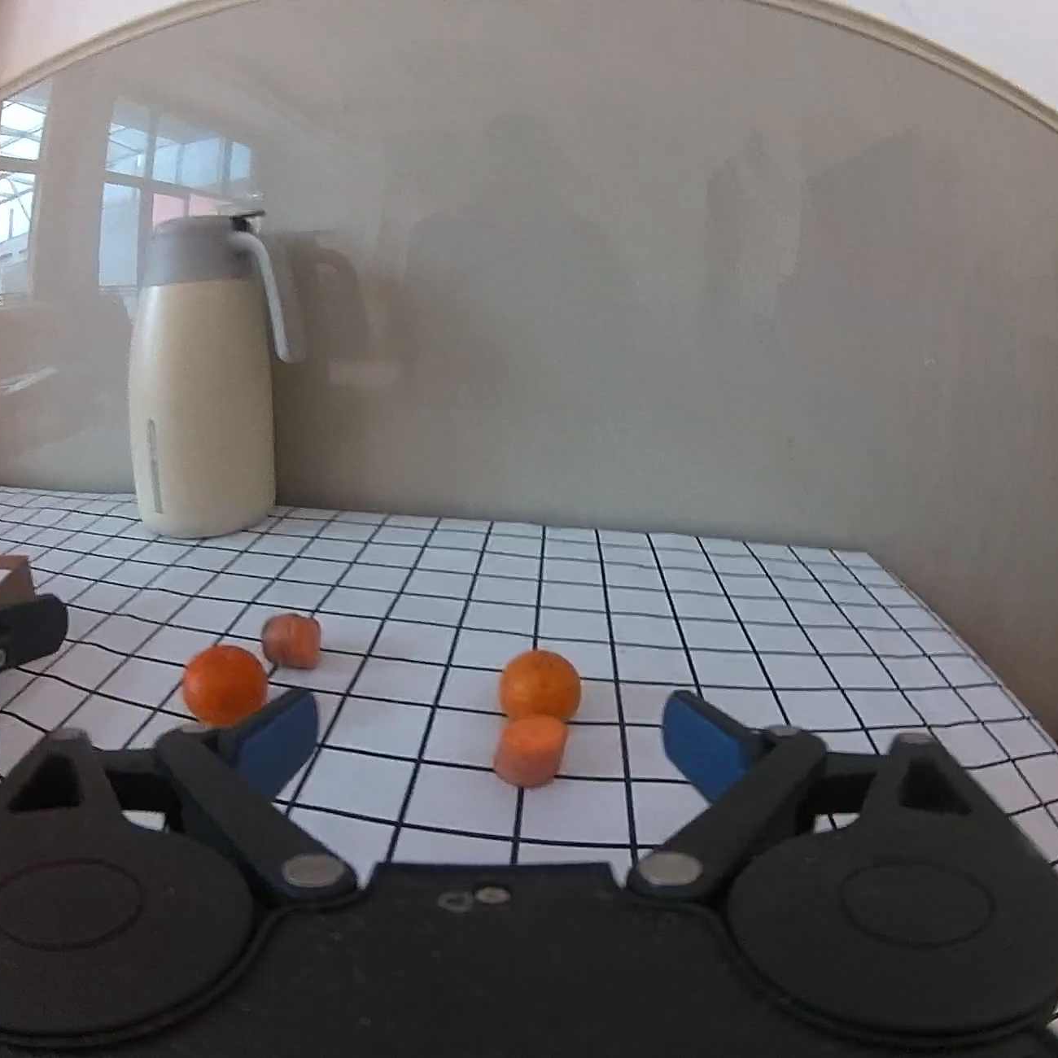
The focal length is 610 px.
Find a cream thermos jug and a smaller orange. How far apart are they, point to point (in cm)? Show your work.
Cream thermos jug: at (212, 310), depth ≈ 41.8 cm
Smaller orange: at (538, 684), depth ≈ 27.6 cm
Gap across the image ≈ 35.4 cm
Depth gap = 41.8 - 27.6 = 14.2 cm
Straight-line distance = √(gap across the image² + depth gap²) = √(35.4² + 14.2²) = 38.1 cm
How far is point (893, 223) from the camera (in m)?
0.417
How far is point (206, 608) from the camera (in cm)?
37.3
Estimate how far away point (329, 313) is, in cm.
50.8
